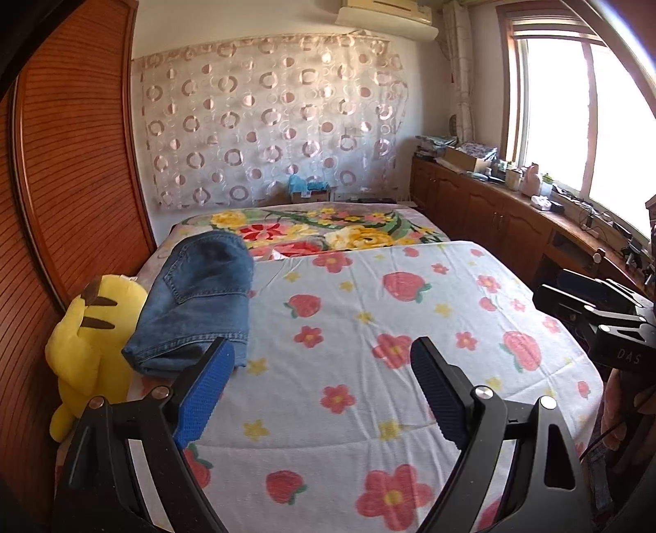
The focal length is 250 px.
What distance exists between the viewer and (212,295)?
11.81 inches

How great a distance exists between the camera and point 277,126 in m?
1.66

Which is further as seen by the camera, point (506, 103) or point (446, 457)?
point (506, 103)

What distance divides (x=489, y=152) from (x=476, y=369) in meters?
1.85

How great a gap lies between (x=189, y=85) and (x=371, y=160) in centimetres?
159.6

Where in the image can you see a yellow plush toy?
(90, 336)

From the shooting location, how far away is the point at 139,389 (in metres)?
0.22

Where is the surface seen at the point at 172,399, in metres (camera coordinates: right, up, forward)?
(-0.048, -0.039, 0.065)

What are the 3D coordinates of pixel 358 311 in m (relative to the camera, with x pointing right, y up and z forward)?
(0.049, -0.046, 0.344)

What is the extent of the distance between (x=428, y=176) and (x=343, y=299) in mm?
1919

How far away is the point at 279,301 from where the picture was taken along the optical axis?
0.36 meters

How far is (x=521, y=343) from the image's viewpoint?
282 mm

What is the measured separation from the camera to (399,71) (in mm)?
1517

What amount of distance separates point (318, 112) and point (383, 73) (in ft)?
2.18

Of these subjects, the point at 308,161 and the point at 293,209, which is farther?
the point at 308,161

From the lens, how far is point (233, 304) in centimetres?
29.5

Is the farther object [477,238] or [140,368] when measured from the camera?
[477,238]

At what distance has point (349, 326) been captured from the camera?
322 millimetres
